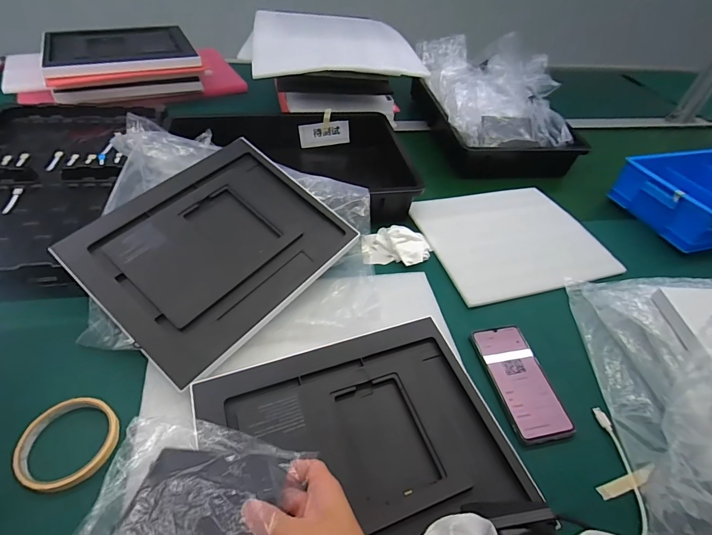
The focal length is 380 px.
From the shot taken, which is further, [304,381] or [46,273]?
[46,273]

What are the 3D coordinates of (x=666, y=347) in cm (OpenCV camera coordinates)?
(40.0, 10.3, 49.5)

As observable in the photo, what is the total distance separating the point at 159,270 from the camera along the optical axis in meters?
0.474

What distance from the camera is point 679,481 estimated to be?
1.134 ft

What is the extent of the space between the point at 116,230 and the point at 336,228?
283 mm

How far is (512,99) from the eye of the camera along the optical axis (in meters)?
0.796

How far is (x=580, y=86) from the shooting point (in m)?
1.353

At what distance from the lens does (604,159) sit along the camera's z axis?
1383 mm

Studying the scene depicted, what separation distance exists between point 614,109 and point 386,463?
1.388 metres

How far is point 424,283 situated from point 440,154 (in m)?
0.445

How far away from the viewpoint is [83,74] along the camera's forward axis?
31.10 inches

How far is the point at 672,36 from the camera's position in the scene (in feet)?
3.382

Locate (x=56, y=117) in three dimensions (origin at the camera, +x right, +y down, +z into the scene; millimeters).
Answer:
(-585, -293, 752)

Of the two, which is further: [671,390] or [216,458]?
[671,390]

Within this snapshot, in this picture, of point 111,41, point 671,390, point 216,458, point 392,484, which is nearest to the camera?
point 216,458

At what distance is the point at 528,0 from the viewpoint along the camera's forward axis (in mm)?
1670

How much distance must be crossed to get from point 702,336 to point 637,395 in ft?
0.344

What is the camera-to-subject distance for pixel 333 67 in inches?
27.29

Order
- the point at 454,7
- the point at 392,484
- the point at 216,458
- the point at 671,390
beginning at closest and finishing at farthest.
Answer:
the point at 216,458 → the point at 392,484 → the point at 671,390 → the point at 454,7

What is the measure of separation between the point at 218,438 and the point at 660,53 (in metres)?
1.414

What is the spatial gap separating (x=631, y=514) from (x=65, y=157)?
0.952 meters

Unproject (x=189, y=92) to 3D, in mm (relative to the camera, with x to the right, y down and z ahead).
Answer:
(-389, -409, 898)
